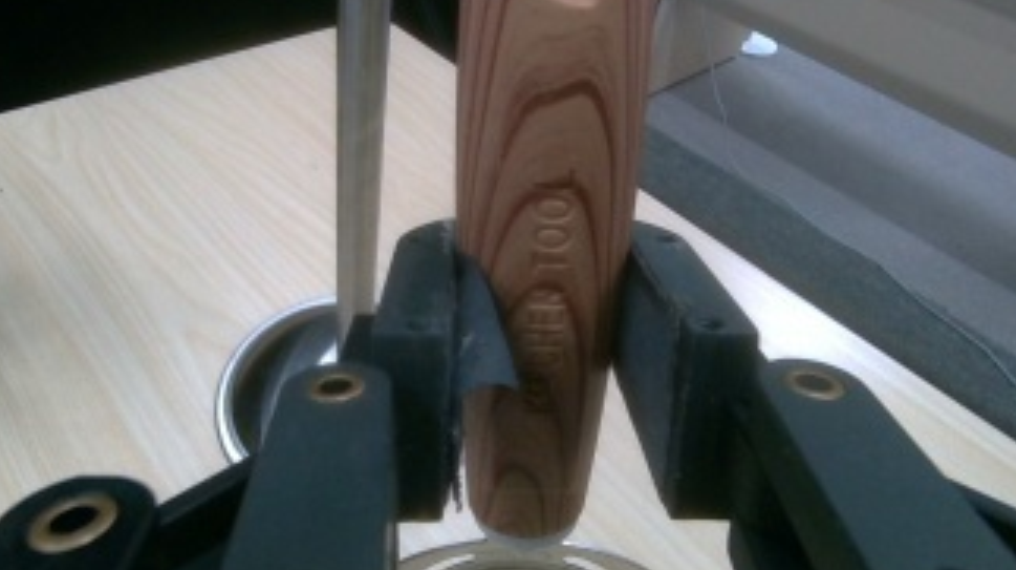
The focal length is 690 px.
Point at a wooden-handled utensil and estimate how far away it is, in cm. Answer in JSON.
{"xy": [555, 17], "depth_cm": 8.1}
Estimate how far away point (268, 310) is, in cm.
42.5
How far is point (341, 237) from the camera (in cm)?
31.6
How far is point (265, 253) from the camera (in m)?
0.460
